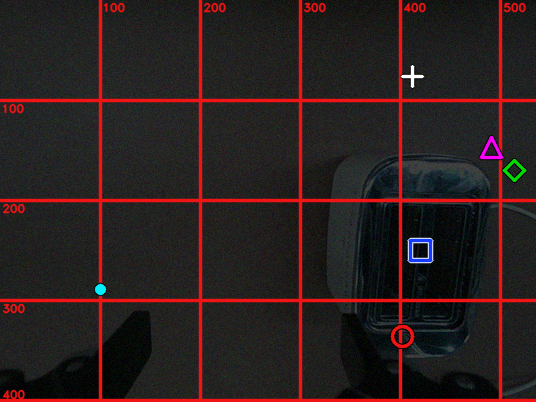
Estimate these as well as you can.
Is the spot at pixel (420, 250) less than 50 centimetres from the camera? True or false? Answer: True
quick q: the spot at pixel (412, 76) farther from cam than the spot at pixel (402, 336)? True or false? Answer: True
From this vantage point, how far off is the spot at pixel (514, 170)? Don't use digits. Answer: Fifty-five centimetres
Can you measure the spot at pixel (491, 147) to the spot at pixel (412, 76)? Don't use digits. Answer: Eighteen centimetres
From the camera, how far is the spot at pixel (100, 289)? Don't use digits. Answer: Fifty-six centimetres
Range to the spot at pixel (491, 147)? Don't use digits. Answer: Fifty-four centimetres
